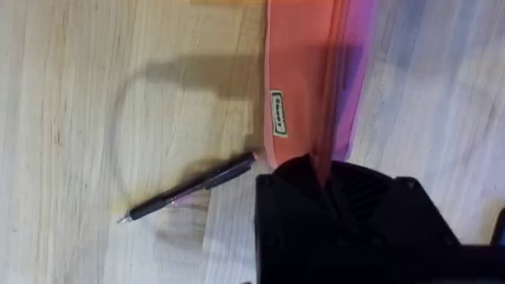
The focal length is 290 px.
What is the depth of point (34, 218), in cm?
27.5
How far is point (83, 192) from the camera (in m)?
0.273
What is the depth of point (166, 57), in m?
0.259
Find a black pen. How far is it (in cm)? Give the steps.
Location: (235, 166)
Edge pixels: (121, 223), (254, 157)
Span in the image = √((254 - 121)² + (223 - 157)²) = 148 px
Actual span ≈ 14.4 cm
Distance from the camera = focal length × actual span / span in the image = 290 × 14.4 / 148 = 28.2 cm
